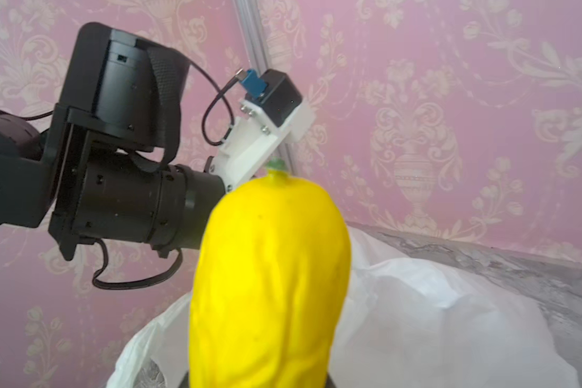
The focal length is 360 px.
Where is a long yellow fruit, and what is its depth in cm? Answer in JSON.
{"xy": [266, 322], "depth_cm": 6.7}
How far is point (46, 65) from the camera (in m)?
0.57
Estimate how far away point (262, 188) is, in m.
0.08
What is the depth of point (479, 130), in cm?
58.3
